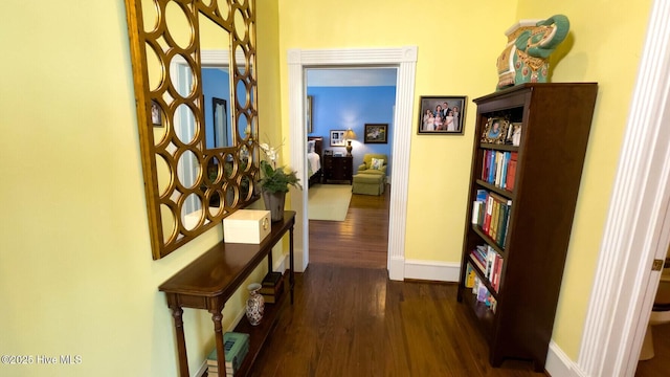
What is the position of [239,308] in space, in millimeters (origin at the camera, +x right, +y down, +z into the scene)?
(-680, 851, 1939)

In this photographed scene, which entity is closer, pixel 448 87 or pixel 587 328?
pixel 587 328

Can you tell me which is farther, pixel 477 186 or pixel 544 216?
pixel 477 186

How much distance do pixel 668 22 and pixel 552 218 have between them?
934mm

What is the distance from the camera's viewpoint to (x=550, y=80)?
1822mm

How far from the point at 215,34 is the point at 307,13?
1.19 meters

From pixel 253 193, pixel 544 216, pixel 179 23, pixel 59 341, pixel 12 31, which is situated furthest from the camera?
pixel 253 193

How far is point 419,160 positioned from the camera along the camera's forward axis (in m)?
2.53

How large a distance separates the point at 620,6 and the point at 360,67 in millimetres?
1647

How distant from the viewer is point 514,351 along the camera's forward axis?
1.69m

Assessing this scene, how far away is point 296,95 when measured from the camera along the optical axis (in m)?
2.53

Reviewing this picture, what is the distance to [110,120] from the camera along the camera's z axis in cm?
92

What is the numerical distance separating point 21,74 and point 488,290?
2466 mm

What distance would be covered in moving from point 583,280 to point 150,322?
2111 millimetres

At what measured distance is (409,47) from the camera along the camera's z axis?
233 cm

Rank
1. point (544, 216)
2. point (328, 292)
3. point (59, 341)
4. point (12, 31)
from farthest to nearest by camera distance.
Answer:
1. point (328, 292)
2. point (544, 216)
3. point (59, 341)
4. point (12, 31)

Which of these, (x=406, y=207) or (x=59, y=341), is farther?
(x=406, y=207)

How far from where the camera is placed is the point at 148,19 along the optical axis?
103cm

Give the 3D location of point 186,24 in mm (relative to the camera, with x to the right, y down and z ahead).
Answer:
(-693, -767, 1278)

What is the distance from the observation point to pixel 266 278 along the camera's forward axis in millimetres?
2205

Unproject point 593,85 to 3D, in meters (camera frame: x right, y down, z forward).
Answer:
(1.30, -0.52, 1.37)

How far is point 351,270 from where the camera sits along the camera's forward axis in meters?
2.88

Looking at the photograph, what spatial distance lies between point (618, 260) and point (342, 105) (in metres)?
6.89
